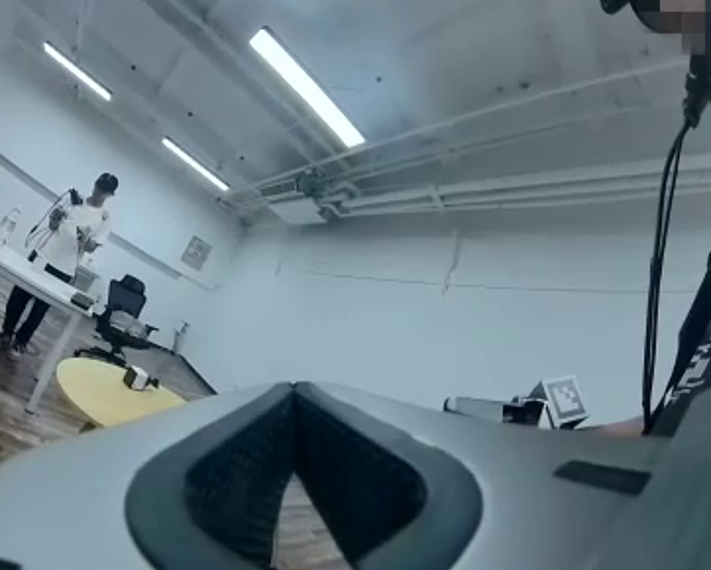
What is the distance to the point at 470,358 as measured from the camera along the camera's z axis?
2687 mm

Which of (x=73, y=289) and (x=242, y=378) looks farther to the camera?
(x=242, y=378)

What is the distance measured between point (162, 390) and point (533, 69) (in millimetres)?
3775

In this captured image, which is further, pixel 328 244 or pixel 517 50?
pixel 328 244

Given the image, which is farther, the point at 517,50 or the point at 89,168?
the point at 89,168

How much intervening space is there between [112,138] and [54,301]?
468.0 cm

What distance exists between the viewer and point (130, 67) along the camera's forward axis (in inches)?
113.94

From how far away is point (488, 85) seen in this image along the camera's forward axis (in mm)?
2528

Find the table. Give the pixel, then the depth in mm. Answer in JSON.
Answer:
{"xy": [103, 394], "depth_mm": 805}

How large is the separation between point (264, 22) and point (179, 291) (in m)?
5.186

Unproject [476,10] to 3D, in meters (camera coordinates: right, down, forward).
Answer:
(1.171, -2.261, 1.849)

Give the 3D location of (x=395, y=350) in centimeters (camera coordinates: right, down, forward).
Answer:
(42.0, 68.3, 312.8)

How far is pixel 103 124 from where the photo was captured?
12.104ft

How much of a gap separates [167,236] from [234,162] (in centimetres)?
215.6

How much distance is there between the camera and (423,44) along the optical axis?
2267 mm

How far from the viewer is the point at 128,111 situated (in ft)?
12.153

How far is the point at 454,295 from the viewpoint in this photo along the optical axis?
302.5cm

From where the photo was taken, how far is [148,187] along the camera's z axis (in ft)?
15.133
